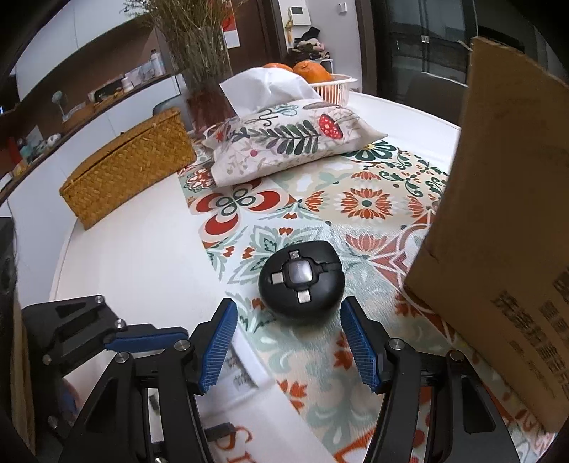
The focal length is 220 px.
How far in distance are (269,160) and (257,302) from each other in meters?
0.15

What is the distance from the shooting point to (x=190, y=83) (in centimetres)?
32.0

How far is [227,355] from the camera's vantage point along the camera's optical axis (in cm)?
11.9

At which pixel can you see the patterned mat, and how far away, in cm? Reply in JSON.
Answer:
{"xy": [373, 203], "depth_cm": 19.7}

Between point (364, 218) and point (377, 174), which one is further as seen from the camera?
point (377, 174)

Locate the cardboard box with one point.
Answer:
(504, 232)

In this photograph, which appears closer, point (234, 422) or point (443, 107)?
point (234, 422)

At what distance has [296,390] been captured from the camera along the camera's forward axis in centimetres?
10.6

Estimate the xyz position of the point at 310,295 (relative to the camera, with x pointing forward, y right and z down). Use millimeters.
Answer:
(118, 13, 28)

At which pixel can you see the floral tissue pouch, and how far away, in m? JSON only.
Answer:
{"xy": [284, 142], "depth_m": 0.220}

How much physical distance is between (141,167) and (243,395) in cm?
33.6

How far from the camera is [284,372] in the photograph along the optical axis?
4.48 inches

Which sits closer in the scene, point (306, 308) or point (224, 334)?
point (224, 334)

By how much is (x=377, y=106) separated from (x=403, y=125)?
6.04 inches

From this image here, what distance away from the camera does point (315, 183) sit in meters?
0.23

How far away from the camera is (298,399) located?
102 millimetres

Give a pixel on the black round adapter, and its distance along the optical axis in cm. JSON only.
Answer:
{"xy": [301, 281], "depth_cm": 12.4}

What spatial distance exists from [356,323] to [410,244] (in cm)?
10.4

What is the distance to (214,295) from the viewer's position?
155mm

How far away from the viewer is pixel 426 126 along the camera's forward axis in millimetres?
336

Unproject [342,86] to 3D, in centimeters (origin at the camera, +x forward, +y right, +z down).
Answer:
(35.2, 11.2, -32.5)
